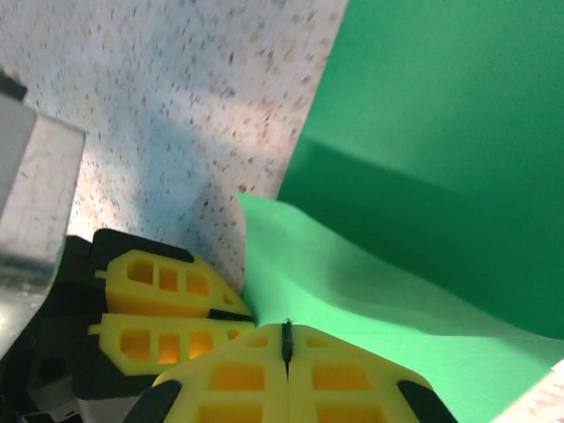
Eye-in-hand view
The point at x=255, y=89 lies at roughly 123 mm from the camera.
Weighing the point at x=547, y=193 against the point at x=333, y=266 for camera distance, the nearer is the point at x=547, y=193.
The camera sees the point at x=404, y=195 at a depth of 102 mm.
In camera coordinates, the point at x=474, y=234 has a depth of 93 mm.
The distance between the lens and the point at x=58, y=285 is 106 mm.
The vector from the point at x=474, y=234 to the point at x=58, y=285 has a length of 124 mm.
